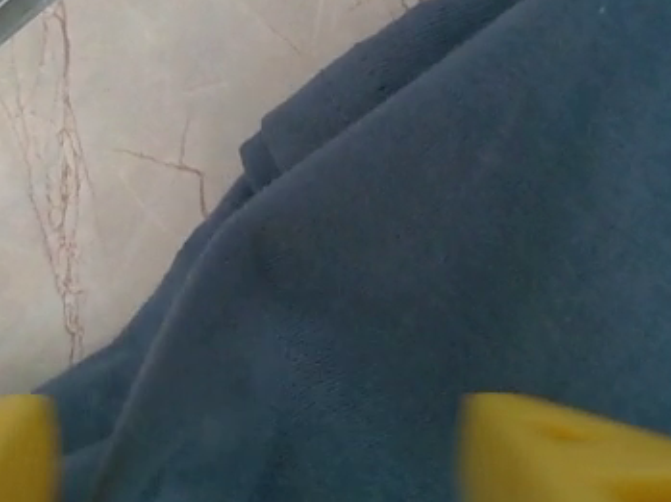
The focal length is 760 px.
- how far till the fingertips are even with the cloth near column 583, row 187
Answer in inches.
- 0.5 inches
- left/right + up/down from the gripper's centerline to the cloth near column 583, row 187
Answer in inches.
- 1.6 inches right and 1.1 inches up
